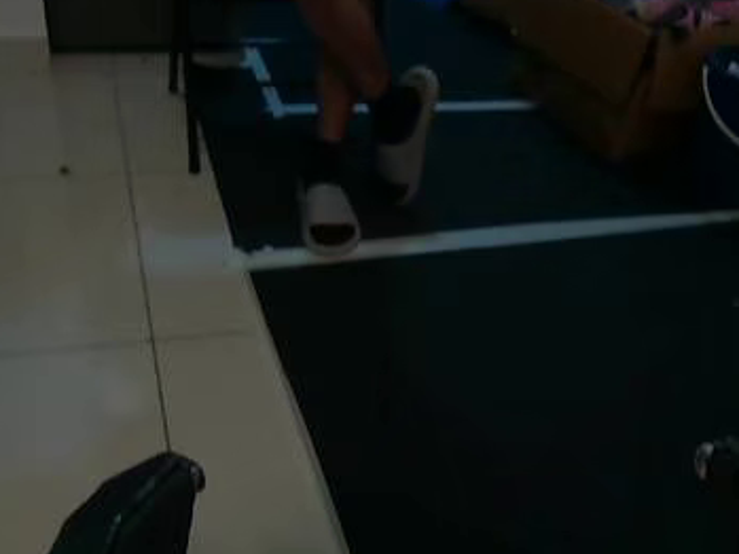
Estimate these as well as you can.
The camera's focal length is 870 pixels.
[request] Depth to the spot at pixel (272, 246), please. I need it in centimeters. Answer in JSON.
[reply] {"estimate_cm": 143.1}
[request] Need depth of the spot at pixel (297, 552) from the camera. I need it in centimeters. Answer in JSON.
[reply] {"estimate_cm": 94.7}
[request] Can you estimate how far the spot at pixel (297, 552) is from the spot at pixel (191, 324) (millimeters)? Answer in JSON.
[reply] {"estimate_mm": 424}
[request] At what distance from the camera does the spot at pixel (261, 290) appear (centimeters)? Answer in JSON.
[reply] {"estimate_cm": 133.1}
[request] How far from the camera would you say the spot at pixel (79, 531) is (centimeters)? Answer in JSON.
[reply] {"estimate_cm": 9.1}
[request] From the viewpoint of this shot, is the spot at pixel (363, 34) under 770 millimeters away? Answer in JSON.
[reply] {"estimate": false}
